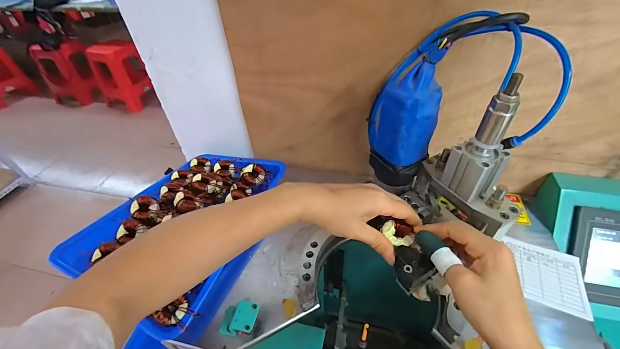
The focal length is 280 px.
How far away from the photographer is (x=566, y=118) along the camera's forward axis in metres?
0.42

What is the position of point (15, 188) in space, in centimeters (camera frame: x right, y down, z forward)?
(-206.2, 9.8, 197.2)

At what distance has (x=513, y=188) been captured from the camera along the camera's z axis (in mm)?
528

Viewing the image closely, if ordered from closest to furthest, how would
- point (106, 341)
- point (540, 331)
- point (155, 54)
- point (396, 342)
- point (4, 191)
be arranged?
point (106, 341) < point (540, 331) < point (155, 54) < point (396, 342) < point (4, 191)

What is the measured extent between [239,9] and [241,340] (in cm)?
46.8

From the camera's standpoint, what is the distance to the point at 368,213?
30.5 cm

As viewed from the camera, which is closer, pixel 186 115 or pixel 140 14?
pixel 140 14

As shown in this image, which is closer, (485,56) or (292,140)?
(485,56)

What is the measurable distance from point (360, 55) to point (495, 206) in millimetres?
267

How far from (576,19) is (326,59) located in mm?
309

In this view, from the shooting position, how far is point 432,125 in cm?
34.4

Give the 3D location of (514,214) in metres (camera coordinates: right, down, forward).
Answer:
(0.229, 0.045, 0.316)

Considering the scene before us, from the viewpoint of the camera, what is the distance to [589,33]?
1.127ft

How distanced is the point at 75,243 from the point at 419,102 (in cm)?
54.2

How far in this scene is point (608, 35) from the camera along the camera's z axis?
0.34m

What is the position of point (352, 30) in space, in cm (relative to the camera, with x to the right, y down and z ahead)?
(5.9, -20.2, 39.5)

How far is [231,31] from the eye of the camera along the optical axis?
446mm

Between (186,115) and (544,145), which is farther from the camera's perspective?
(186,115)

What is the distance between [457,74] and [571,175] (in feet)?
0.89

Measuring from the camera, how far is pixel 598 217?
0.44 metres

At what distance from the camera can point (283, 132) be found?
1.868 ft

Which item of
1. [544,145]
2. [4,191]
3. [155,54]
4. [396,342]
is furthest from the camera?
[4,191]

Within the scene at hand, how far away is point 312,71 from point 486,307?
38.3 centimetres
